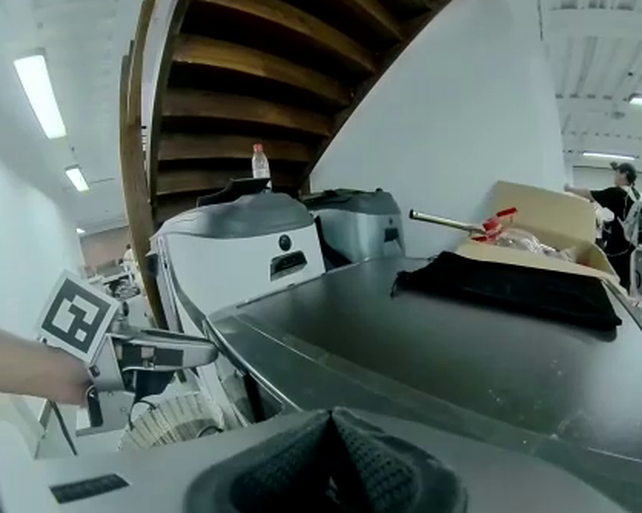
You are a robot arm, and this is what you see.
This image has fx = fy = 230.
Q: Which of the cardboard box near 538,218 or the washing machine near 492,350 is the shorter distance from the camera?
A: washing machine
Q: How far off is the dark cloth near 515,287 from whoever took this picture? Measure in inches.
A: 11.8
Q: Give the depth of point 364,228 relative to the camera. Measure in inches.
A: 45.7
